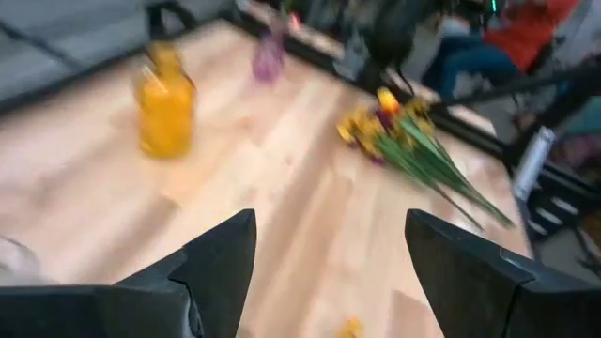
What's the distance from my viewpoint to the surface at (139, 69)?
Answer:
0.486 metres
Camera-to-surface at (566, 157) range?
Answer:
2.568 metres
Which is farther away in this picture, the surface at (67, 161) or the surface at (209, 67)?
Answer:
the surface at (209, 67)
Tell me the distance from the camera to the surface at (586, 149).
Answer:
2.430 metres
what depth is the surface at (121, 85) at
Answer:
0.448 metres
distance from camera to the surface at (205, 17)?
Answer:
0.656 metres
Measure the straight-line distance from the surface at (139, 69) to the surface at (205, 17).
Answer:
0.246 metres
